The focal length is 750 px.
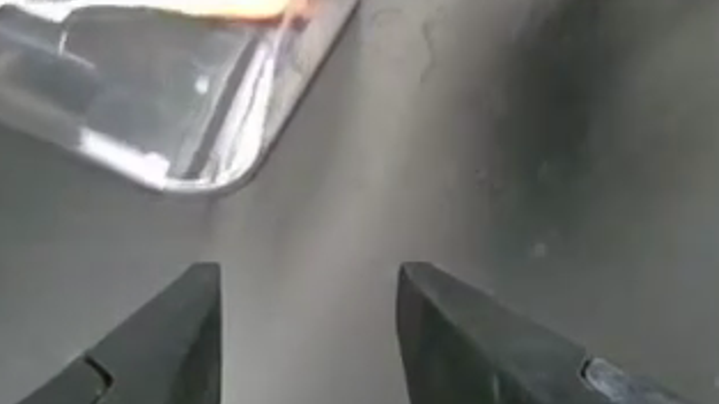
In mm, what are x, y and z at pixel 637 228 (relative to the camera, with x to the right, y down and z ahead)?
(91, 8, 266)

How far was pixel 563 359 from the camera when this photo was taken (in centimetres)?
7.8

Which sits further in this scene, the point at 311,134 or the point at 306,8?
the point at 306,8

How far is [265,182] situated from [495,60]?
0.109 meters

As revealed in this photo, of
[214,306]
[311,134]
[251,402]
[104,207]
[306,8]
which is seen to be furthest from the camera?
[306,8]

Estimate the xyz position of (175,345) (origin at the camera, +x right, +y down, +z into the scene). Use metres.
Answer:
(-0.019, 0.015, 0.075)

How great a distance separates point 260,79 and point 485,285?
10.8cm

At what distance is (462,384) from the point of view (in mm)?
85

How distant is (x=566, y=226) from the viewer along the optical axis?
0.261 metres

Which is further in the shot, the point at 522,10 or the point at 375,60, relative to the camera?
the point at 522,10

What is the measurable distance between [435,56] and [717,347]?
0.136 m

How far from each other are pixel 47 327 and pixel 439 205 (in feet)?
0.430

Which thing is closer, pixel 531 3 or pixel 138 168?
pixel 138 168

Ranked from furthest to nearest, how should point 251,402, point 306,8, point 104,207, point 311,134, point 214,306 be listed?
point 306,8 → point 311,134 → point 104,207 → point 251,402 → point 214,306

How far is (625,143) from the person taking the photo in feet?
0.937

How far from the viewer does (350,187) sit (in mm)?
254

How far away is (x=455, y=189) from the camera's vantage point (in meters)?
0.261

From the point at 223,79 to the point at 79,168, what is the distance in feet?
0.207

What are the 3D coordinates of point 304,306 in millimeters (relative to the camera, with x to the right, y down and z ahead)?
(-17, 31, 226)

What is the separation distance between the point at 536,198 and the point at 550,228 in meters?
0.012

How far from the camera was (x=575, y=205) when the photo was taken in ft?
0.872

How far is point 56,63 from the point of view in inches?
10.19

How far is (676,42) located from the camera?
320mm
